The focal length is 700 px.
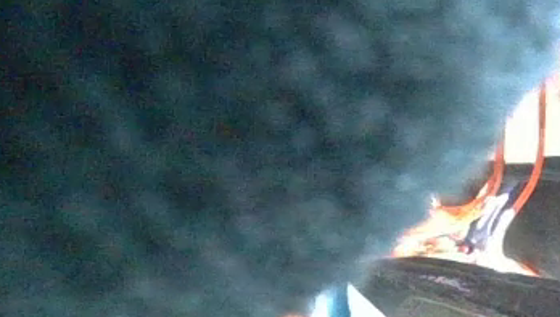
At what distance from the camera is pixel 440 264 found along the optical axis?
0.128 metres

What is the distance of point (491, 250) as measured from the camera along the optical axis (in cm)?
15.2

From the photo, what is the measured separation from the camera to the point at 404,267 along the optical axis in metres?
0.133

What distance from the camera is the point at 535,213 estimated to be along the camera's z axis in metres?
0.143

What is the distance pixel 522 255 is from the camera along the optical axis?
0.501 ft

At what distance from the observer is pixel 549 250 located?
0.146m
